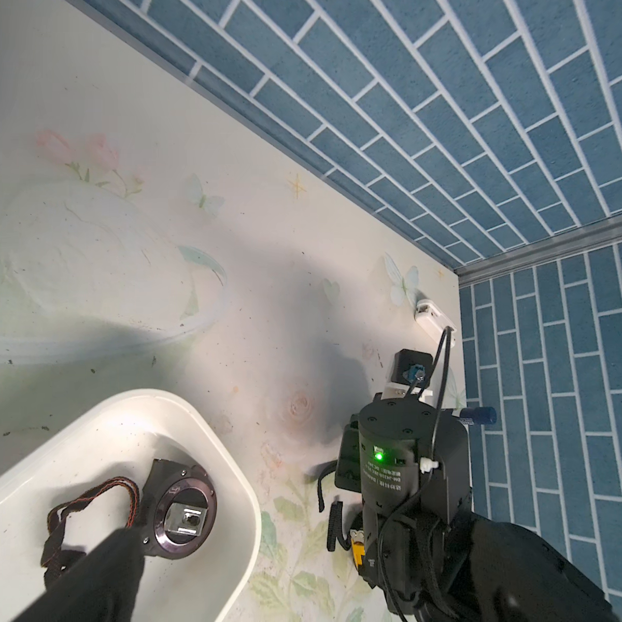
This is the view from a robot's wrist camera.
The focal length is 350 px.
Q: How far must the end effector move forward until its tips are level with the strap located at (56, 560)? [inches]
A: about 3.2 inches
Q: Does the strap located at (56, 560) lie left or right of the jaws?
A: left
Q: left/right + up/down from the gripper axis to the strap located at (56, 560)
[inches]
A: left: 6.6 inches / down: 5.6 inches
